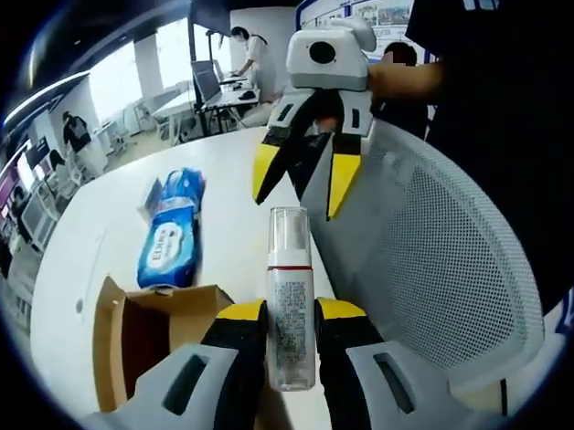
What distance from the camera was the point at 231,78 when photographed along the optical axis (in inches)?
58.83

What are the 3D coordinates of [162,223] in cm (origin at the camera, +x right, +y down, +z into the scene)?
(-26.7, 1.7, 35.2)

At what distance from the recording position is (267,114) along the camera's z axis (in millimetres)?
1691

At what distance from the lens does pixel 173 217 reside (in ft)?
1.183

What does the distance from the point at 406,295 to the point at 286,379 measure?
189 millimetres

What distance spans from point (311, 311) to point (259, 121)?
187.1 centimetres

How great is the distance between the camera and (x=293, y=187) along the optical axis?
0.462 meters

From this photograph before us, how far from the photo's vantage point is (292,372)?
84mm

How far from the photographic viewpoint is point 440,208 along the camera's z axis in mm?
172

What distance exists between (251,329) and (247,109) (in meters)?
2.267

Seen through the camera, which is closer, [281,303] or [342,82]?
[281,303]

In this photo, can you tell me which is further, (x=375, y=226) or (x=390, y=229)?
(x=375, y=226)

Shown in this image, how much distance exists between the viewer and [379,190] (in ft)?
0.835

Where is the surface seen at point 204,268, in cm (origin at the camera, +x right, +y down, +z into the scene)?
(-14.8, 9.6, 31.5)

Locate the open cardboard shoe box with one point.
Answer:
(143, 330)

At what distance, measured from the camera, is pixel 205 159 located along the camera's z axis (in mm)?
590

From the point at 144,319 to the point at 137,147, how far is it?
4.160m

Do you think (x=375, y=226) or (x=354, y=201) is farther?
(x=354, y=201)

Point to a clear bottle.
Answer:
(290, 298)

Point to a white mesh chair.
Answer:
(441, 263)
